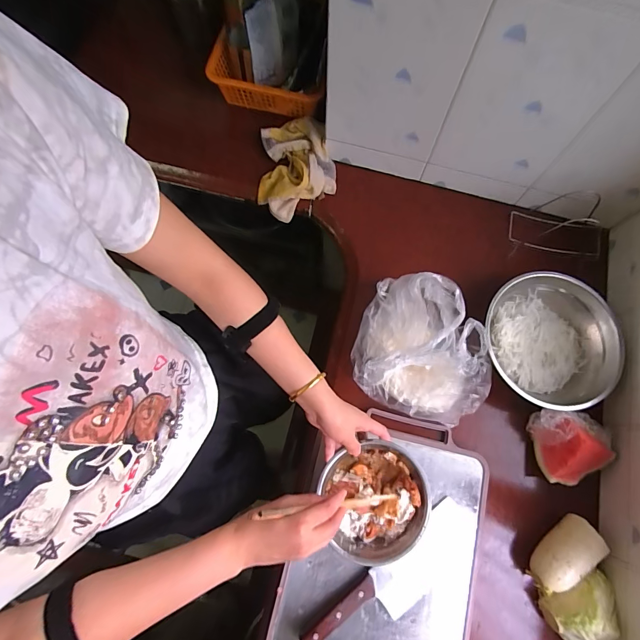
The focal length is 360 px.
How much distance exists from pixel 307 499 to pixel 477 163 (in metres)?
0.626

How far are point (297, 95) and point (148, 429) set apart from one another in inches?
25.16

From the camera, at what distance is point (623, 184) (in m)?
0.598

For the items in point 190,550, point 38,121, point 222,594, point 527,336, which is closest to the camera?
point 38,121

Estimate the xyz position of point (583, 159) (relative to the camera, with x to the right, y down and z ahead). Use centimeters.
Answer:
(44.3, -26.8, 58.5)

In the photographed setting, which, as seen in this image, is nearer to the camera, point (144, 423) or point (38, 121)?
point (38, 121)

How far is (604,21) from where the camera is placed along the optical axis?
408 millimetres

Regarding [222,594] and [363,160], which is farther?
[222,594]

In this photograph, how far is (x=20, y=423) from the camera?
0.220 meters

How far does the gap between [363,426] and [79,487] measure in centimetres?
34.2

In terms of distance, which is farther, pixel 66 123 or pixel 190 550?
pixel 190 550

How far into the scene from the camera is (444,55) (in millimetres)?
491

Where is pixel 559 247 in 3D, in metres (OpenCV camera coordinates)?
(0.452, -0.135, 0.658)

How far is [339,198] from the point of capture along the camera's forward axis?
0.721 m

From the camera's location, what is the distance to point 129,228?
301 millimetres

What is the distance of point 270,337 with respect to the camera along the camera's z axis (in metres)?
0.443

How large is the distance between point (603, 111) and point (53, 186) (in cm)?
67.1

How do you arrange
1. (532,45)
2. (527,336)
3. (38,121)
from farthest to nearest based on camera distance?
(527,336), (532,45), (38,121)

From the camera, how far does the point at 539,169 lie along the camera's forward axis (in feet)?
2.057

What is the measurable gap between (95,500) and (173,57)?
3.193 feet

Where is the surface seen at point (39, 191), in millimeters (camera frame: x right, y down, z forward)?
(-162, -74, 222)

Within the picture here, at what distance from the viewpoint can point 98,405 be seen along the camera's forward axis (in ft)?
0.858

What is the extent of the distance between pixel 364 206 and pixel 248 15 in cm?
36.6
